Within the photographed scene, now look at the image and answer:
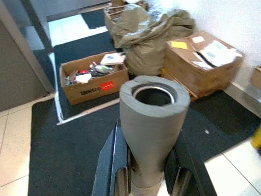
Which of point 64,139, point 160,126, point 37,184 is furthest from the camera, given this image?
point 64,139

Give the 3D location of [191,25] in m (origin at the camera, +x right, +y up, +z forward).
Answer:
(0.422, 0.486, 1.136)

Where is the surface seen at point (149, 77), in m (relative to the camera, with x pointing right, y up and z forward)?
(0.009, 0.009, 0.077)

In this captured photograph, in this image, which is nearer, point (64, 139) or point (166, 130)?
point (166, 130)

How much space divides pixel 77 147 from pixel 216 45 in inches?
39.90

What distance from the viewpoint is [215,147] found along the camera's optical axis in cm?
85.0

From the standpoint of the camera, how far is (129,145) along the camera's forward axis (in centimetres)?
7.2

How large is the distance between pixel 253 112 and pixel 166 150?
3.696ft

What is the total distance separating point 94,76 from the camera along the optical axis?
117.6cm

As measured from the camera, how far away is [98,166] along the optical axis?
0.230ft

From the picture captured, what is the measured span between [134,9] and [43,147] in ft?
3.372

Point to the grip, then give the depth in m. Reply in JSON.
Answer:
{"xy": [153, 119], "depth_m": 0.060}

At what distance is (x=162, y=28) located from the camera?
1.047 meters

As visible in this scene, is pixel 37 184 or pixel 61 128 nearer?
pixel 37 184

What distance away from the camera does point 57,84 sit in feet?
4.434

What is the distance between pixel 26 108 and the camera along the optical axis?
1.186 metres

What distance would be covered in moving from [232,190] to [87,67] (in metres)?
1.159

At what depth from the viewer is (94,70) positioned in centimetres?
122.4
